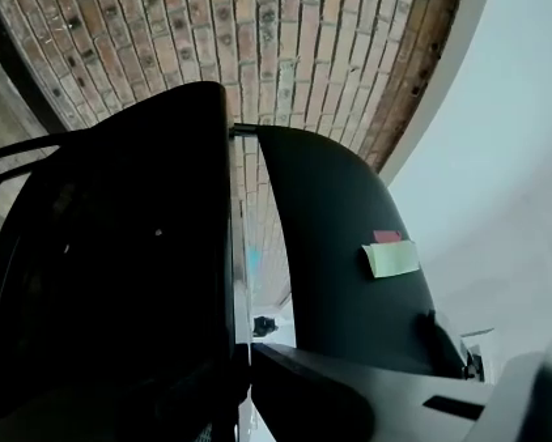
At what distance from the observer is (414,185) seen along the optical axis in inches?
35.42

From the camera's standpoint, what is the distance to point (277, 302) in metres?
3.80

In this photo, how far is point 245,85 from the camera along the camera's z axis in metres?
0.57

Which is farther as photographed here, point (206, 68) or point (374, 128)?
point (374, 128)

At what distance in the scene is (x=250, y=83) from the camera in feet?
1.86

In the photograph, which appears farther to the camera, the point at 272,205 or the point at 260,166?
the point at 272,205

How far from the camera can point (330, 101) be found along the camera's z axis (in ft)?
2.19

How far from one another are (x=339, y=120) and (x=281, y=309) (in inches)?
145.84

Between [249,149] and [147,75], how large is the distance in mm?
448

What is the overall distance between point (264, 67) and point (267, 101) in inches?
4.49

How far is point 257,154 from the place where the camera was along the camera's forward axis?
81.2cm

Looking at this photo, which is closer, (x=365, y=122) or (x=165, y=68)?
(x=165, y=68)

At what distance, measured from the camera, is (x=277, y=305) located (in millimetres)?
3951

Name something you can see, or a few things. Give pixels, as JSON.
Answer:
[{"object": "dark seat panel", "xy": [122, 256]}, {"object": "backrest", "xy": [338, 243]}]

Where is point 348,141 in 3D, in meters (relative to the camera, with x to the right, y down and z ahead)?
(0.313, -0.338, 0.832)

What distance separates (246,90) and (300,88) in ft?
0.57

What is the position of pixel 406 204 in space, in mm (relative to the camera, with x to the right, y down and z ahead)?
(714, -102, 1036)

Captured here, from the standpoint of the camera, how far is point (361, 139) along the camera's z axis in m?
0.83
